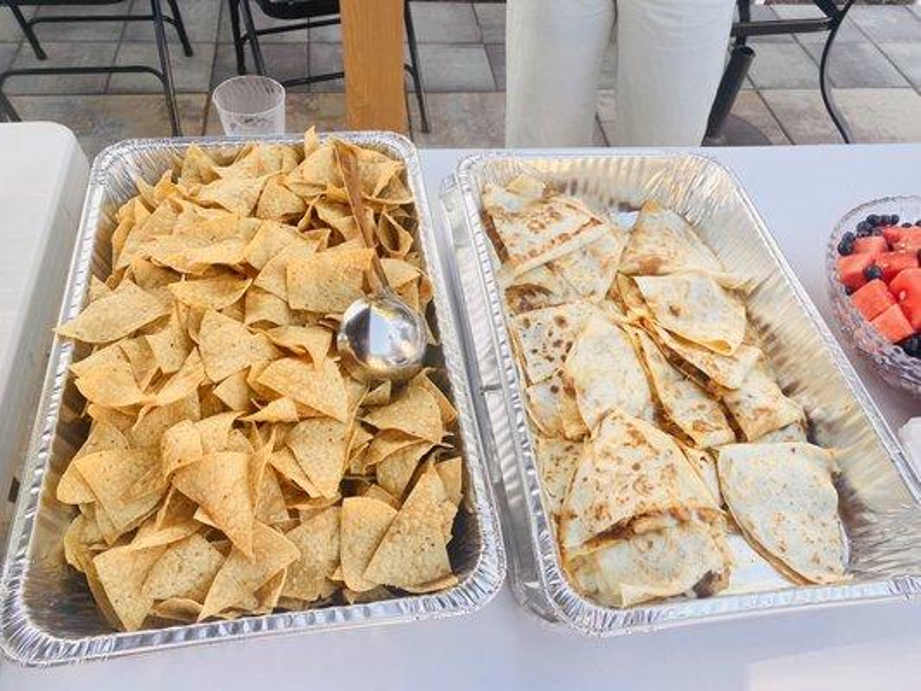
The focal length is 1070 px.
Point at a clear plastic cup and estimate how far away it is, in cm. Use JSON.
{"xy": [251, 106], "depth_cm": 127.1}
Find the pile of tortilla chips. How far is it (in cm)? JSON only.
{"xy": [254, 399], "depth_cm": 82.7}
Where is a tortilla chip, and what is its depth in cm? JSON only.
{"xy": [413, 539], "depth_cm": 77.0}
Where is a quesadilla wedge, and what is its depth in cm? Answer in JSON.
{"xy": [628, 484], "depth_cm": 80.9}
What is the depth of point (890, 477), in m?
0.843
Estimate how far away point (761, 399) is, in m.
0.896
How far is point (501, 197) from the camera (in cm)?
104.0
